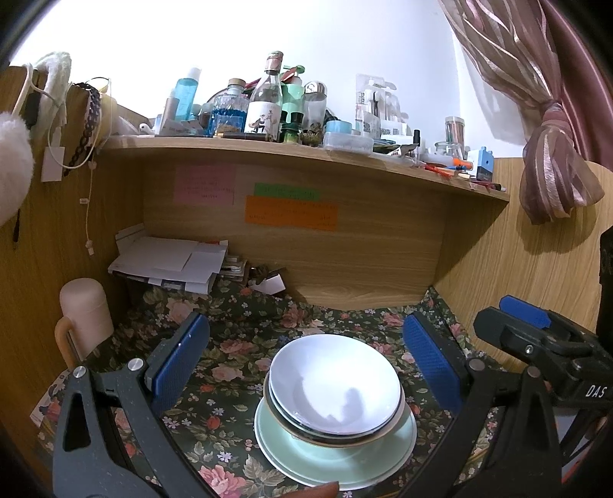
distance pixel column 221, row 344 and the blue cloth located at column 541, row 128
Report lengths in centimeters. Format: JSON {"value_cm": null}
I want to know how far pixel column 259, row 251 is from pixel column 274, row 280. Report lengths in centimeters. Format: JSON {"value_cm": 9.1}
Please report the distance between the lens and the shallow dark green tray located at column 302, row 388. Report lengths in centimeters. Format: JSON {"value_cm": null}
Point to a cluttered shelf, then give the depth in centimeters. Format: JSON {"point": [307, 157], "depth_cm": 29.0}
